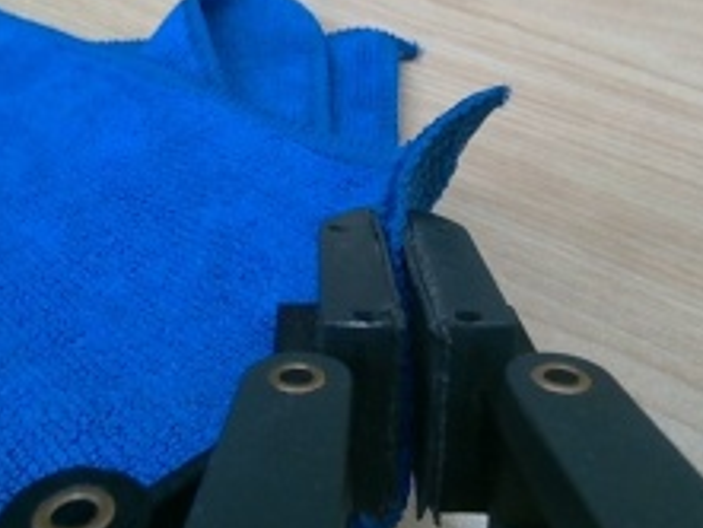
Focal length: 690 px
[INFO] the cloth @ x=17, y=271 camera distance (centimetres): 17.7
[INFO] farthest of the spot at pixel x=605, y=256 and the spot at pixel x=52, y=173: spot at pixel x=52, y=173
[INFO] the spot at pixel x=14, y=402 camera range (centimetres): 15.3
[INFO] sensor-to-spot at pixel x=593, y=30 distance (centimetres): 20.7
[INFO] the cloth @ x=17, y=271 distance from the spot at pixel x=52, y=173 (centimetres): 3.3
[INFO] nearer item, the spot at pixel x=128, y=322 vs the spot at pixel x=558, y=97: spot at pixel x=128, y=322
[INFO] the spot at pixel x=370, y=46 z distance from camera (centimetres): 20.7
